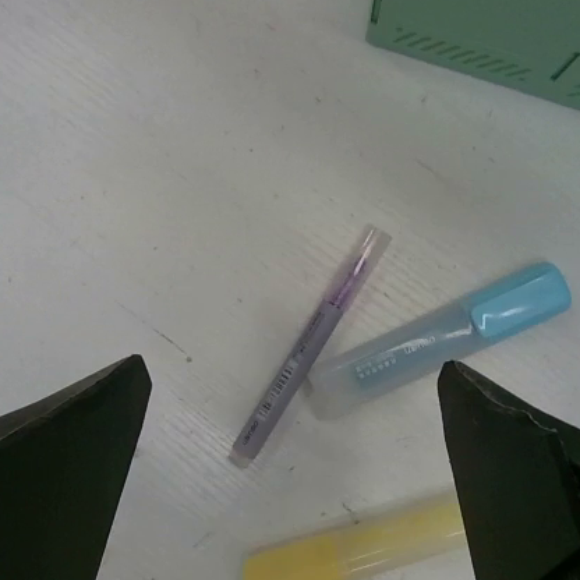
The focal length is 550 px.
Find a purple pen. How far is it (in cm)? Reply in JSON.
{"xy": [310, 347], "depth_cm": 24.0}
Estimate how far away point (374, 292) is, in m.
0.245
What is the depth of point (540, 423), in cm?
9.7
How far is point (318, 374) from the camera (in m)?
0.243
